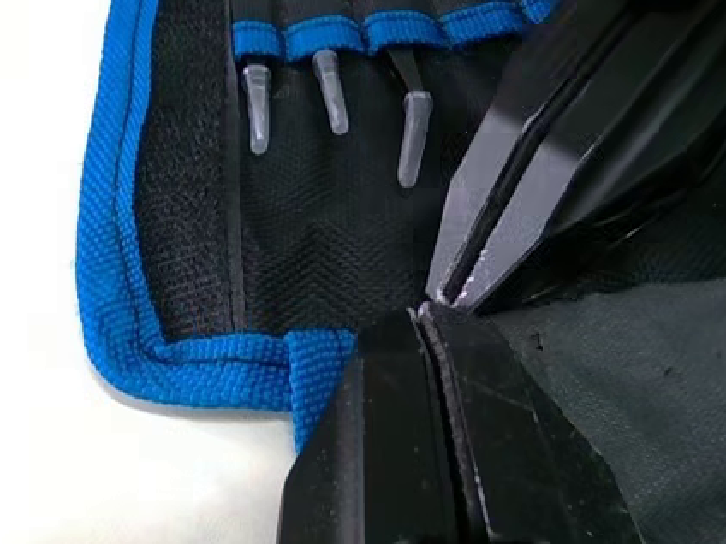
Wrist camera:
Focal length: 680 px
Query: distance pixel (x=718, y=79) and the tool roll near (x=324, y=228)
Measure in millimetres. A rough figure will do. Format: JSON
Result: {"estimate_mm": 67}
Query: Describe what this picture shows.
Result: Dark gripper jaws are held close over a black tool roll with blue trim, which holds a few slim tools with clear tips on a white surface.
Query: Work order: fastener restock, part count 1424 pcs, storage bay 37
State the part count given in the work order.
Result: The part count is 1424 pcs.
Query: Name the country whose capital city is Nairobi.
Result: Nairobi is the capital of Kenya.
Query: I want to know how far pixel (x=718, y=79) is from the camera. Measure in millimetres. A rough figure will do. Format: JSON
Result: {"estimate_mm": 103}
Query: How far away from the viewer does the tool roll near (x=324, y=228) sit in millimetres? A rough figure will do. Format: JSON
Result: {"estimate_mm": 118}
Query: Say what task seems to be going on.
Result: The gripper seems to be handling the tool roll or something in it, perhaps to take out or put away a tool.
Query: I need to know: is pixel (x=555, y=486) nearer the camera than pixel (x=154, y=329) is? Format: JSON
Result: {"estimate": true}
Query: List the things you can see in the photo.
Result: A black fabric tool roll with blue edging, three slim tools with translucent tips, dark gripper jaws and a white surface are in view.
